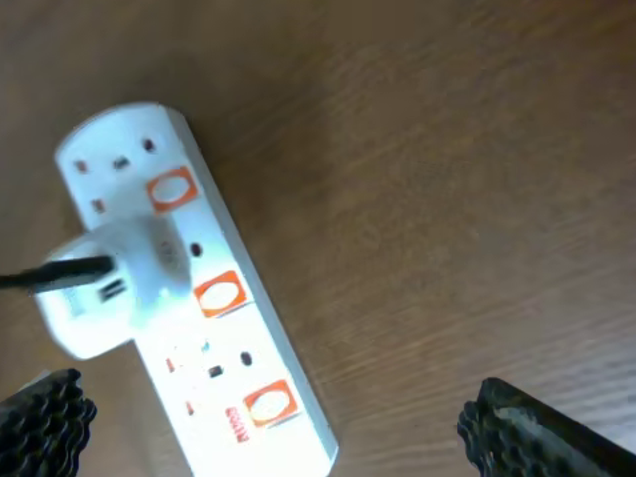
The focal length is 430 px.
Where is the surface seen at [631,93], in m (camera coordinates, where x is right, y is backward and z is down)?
(0.120, -0.175, -0.056)

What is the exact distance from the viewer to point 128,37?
230 mm

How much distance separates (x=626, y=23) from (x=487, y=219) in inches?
3.50

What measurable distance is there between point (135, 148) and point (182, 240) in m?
0.05

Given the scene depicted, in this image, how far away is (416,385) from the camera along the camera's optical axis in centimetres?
20.1

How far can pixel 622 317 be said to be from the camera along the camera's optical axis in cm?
18.0

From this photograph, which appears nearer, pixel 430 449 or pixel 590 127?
pixel 590 127

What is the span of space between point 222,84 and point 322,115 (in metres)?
0.06

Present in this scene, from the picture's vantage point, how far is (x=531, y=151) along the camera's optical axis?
0.18m

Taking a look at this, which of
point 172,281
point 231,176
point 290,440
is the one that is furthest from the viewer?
point 231,176

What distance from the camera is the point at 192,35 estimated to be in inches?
8.66

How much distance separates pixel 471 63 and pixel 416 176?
0.05 meters

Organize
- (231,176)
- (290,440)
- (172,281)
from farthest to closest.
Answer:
(231,176) → (290,440) → (172,281)

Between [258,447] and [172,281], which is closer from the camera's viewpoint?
[172,281]

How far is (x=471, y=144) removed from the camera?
0.19 metres

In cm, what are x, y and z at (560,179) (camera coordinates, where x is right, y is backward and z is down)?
(9.7, -18.2, -2.4)

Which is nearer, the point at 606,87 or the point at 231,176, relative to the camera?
the point at 606,87

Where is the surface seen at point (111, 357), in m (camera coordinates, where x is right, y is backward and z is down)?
(-0.121, -0.244, 0.070)

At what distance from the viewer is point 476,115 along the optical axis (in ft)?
0.62

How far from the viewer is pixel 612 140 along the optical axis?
0.581 feet

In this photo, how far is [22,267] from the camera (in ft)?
0.85

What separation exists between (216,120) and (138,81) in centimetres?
5.4

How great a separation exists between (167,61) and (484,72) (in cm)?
15.7
